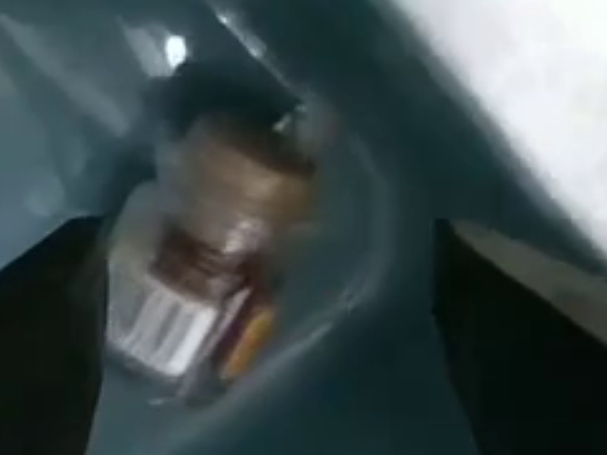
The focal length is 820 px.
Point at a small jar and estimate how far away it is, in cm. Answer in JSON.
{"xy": [204, 224], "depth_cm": 19.2}
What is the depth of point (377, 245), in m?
0.22
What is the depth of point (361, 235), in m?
0.22
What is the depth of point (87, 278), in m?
0.09
